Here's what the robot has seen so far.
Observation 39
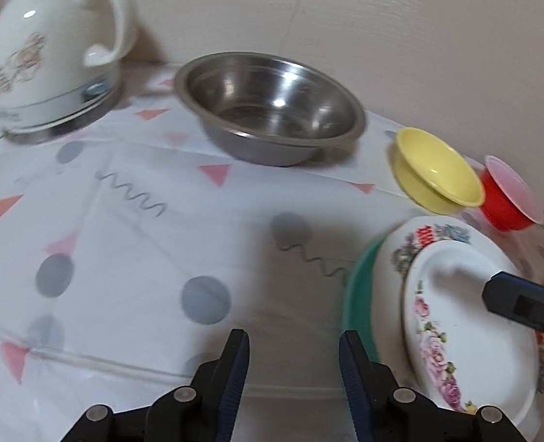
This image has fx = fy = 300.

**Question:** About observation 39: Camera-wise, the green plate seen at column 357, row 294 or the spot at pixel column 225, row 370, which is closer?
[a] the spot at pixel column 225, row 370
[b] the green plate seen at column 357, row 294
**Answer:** a

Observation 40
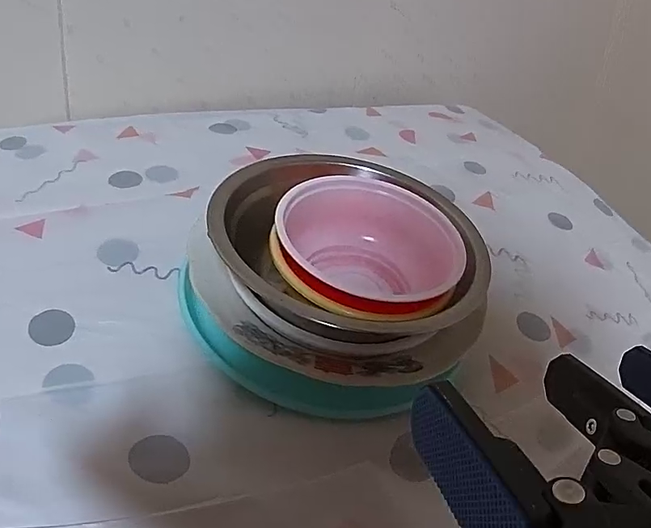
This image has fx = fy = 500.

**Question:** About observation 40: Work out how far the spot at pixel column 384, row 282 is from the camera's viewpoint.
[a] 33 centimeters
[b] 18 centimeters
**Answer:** a

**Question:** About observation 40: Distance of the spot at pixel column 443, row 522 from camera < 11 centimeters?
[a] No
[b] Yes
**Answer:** a

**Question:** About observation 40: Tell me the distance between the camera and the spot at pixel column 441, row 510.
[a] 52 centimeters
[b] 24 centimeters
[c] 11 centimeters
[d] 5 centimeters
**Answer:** b

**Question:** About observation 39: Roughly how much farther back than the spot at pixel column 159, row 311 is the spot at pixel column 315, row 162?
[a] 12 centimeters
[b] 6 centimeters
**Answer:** a

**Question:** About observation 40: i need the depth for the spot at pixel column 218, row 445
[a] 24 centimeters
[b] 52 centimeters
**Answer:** a

